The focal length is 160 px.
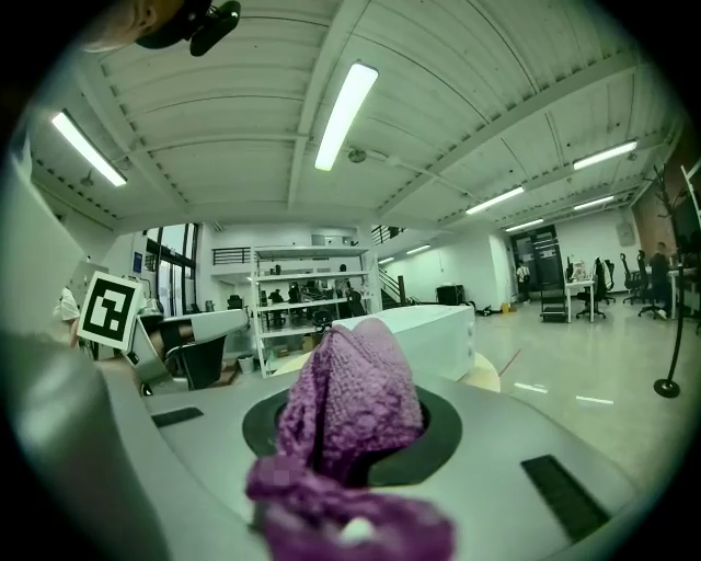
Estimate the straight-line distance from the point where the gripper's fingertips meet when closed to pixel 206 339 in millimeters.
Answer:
167

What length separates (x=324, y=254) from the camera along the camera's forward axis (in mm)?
3007

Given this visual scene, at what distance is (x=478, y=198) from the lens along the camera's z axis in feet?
9.678

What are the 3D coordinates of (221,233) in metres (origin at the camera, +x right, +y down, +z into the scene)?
(-6.616, -2.413, 6.770)

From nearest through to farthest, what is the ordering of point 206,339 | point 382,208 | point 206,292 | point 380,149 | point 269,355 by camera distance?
point 206,339 < point 380,149 < point 269,355 < point 382,208 < point 206,292

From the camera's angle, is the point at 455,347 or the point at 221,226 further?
the point at 221,226

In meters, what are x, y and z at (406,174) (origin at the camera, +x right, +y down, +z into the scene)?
(0.858, -1.771, 2.376)

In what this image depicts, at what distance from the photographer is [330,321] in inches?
97.19

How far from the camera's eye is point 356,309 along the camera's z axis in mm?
2150

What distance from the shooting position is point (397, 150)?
1.859 metres

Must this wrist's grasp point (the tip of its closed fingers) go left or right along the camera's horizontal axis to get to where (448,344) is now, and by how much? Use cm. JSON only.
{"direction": "right", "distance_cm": 29.5}

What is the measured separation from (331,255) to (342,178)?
1395 millimetres

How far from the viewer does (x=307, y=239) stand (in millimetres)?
8473

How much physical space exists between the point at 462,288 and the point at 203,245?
1059.4 cm

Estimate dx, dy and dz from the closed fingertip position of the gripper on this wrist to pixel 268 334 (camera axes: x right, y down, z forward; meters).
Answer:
(-1.169, 0.666, 1.959)

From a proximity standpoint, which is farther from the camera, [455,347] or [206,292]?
[206,292]

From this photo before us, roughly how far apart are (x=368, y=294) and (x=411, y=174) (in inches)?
85.80

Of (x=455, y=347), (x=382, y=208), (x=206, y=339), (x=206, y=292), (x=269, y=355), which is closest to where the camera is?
(x=206, y=339)

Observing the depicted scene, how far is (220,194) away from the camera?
7.074 ft

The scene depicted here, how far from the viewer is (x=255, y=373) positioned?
2193 millimetres

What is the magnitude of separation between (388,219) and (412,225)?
0.769 m

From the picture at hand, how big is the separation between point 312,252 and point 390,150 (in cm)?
195.0

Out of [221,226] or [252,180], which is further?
[221,226]

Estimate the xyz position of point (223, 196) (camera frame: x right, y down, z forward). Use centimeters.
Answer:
(-226.1, -148.4, 223.3)

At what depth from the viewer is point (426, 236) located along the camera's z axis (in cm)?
517.9

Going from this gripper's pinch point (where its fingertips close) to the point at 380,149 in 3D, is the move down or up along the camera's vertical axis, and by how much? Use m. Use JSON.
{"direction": "up", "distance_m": 1.817}

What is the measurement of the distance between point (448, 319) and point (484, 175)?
3.420m
